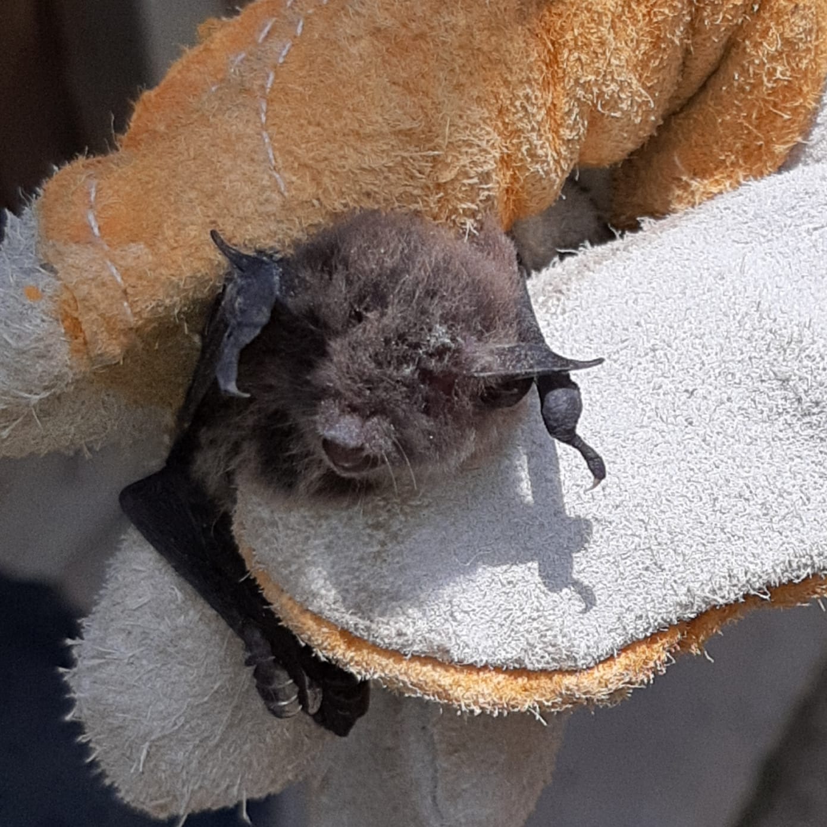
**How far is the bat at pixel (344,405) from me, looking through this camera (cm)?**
12.9 cm.

